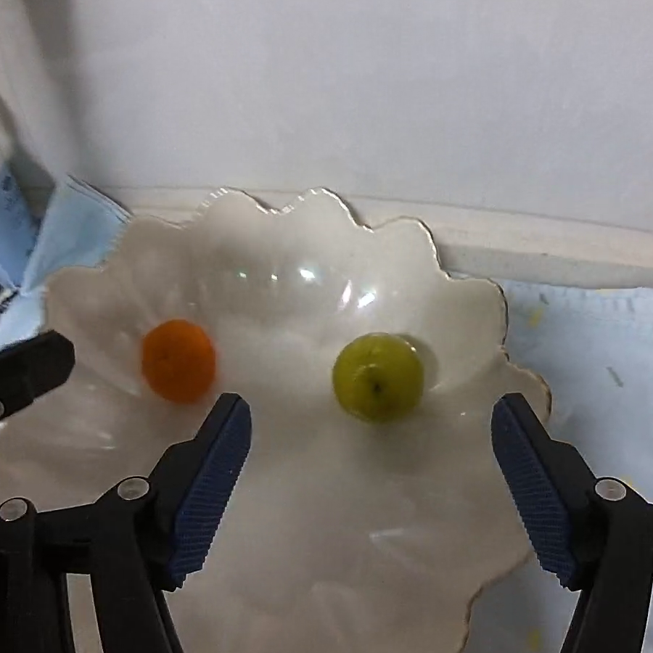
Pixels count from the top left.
Input: Estimate how far from the lens the white scalloped bowl located at (358, 540) is.
Output: 7.6 in
Input: How far does the green fruit located at (379, 376) lie from the point of view of this shot?
Output: 8.4 in
Input: I'm wondering whether the green fruit located at (379, 376) is less wide than 0.8 in.
Output: no
Input: What is the direct line distance between the green fruit located at (379, 376) and the white scalloped bowl located at (358, 540)?
Output: 3.3 in
